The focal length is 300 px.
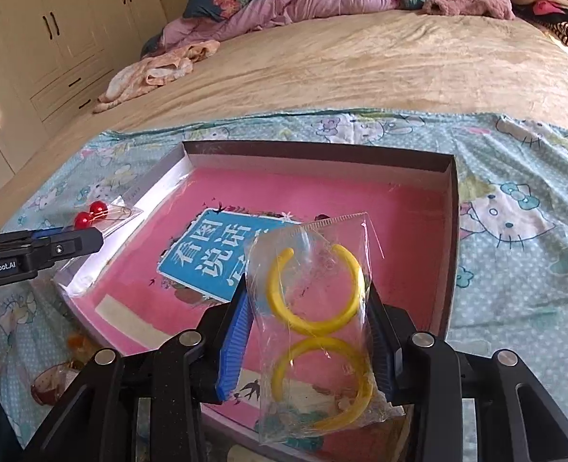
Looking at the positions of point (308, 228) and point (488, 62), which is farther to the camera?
point (488, 62)

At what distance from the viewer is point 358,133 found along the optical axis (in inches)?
12.38

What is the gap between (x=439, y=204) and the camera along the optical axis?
21.4cm

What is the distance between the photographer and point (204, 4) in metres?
0.994

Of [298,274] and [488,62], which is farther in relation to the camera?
[488,62]

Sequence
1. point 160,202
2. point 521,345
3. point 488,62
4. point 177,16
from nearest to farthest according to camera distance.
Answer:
point 521,345 → point 160,202 → point 488,62 → point 177,16

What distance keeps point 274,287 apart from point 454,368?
0.068 metres

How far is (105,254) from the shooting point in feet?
0.867

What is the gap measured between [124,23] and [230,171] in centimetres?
261.9

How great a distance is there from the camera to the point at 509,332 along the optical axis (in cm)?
13.0

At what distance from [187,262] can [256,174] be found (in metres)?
0.118

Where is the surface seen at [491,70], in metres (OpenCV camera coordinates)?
(0.393, -0.303, 0.394)

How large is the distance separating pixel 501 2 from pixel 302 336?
4.697ft

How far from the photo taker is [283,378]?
10.0 cm

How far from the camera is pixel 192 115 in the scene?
48.9 centimetres

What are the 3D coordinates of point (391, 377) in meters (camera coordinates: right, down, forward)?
(0.028, 0.040, 0.068)

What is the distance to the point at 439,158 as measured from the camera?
0.672 feet

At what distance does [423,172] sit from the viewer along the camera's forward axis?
0.718 ft

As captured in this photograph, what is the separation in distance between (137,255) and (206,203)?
8.8cm

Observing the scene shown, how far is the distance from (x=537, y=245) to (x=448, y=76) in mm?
372

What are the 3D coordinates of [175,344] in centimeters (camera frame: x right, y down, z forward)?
(-3.1, 3.3, 7.7)

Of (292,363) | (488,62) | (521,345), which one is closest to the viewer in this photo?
(292,363)

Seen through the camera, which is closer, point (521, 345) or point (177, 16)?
point (521, 345)
